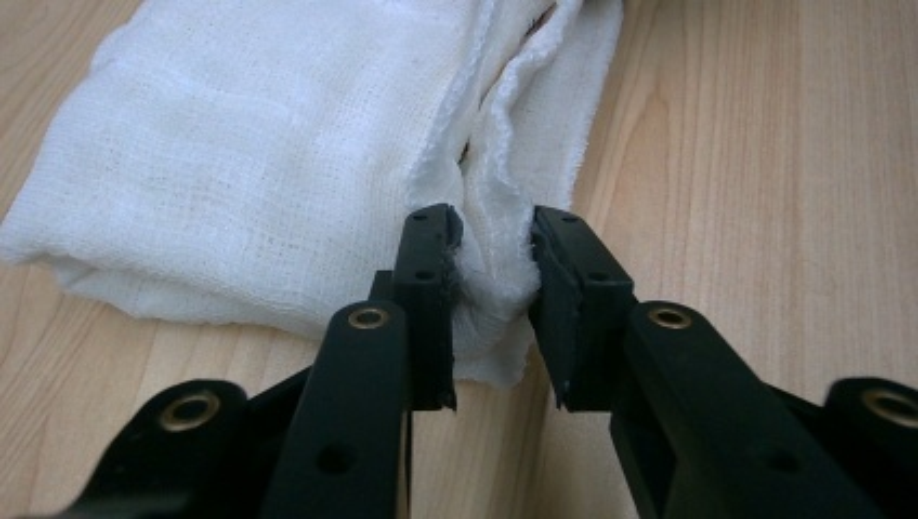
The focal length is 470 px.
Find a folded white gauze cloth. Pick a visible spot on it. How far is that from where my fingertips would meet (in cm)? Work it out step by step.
Where the fingertips would meet: at (501, 268), depth ≈ 11.2 cm
Folded white gauze cloth: at (269, 163), depth ≈ 10.5 cm
Ahead = object depth - fingertip depth = 10.5 - 11.2 = -0.7 cm
Right of the fingertips ≈ -5.3 cm
Down from the fingertips ≈ -2.4 cm
Distance = sqrt(ahead^2 + right^2 + down^2) = sqrt((-0.7)^2 + (-5.3)^2 + (-2.4)^2) = 5.9 cm
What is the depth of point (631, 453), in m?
0.072
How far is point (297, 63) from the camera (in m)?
0.118
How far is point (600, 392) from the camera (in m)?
0.080
